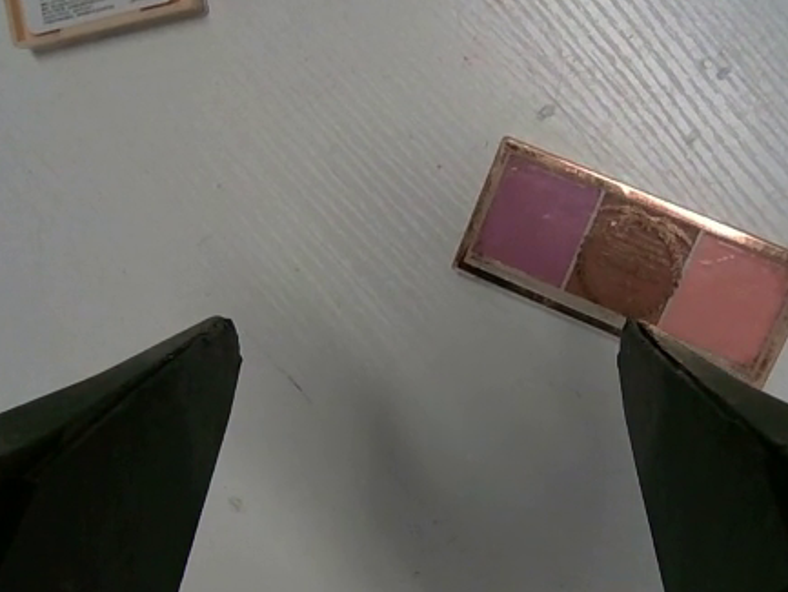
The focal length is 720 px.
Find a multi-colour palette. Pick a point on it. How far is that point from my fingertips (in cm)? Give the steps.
Where the fingertips would meet: at (426, 336), depth ≈ 14.9 cm
Multi-colour palette: at (563, 235), depth ≈ 23.2 cm
Forward = object depth − fingertip depth = 23.2 − 14.9 = 8.3 cm
Right of the fingertips ≈ 4.1 cm
Down from the fingertips ≈ -2.3 cm
Distance = √(forward² + right² + down²) = √(8.3² + 4.1² + (-2.3)²) = 9.5 cm
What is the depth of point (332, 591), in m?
0.262
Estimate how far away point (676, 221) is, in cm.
22.5
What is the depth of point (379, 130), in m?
0.242
